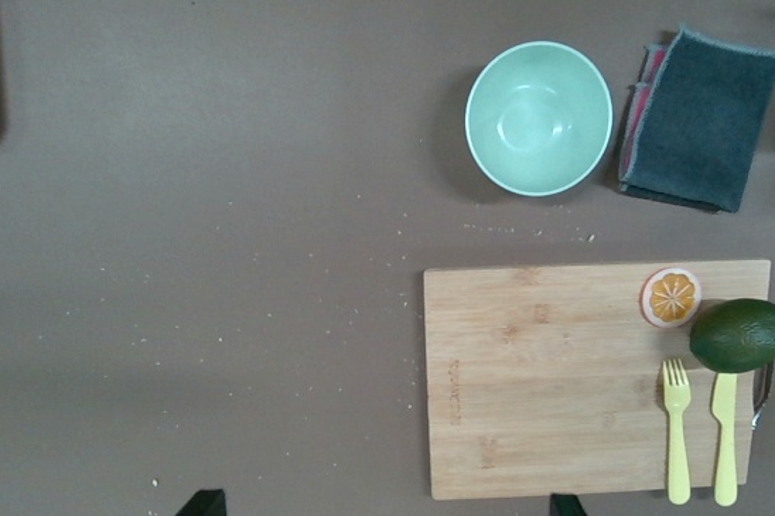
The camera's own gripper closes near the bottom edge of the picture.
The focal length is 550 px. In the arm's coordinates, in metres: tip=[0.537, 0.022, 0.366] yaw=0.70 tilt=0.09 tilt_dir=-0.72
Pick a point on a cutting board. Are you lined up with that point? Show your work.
Cutting board: pixel (543, 354)
Where the gripper would land: (408, 293)
Offset right in the picture ≈ 0.128 m
Offset up in the picture ≈ -0.059 m
Picture right, in the arm's axes = (cos(yaw), sin(yaw)) = (cos(0.70), sin(0.70)) = (0.765, 0.644)
Picture up, in the arm's axes = (-sin(yaw), cos(yaw)) = (-0.644, 0.765)
Move = offset right * picture right + offset up * picture up = 0.128 * (0.765, 0.644) + (-0.059) * (-0.644, 0.765) = (0.136, 0.037) m
Target = tip + move = (0.537, 0.022) + (0.136, 0.037) = (0.673, 0.059) m
Distance to move = sqrt(0.136^2 + 0.037^2) = 0.141 m
Lined up (within 0.02 m)? 0.141 >= 0.02, so no
